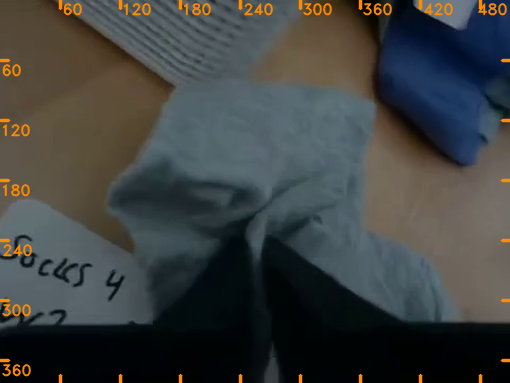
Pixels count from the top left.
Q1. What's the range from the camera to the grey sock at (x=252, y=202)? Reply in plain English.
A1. The distance from the camera to the grey sock at (x=252, y=202) is 10.5cm.

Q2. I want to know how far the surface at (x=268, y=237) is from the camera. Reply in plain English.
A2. Measured from the camera, the surface at (x=268, y=237) is 11.2cm away.

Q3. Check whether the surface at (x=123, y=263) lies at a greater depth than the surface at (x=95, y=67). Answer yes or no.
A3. no

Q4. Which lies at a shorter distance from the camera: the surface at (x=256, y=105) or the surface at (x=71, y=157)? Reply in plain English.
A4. Comparing the surface at (x=256, y=105) with the surface at (x=71, y=157), the nearer to the camera is the surface at (x=71, y=157).

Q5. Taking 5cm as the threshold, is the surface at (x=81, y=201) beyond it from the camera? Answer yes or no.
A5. yes

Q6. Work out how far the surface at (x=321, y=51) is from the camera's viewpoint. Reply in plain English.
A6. The depth of the surface at (x=321, y=51) is 18.5cm.

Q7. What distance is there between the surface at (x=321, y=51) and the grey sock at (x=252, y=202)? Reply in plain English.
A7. The actual distance between the surface at (x=321, y=51) and the grey sock at (x=252, y=202) is close to 11.6cm.

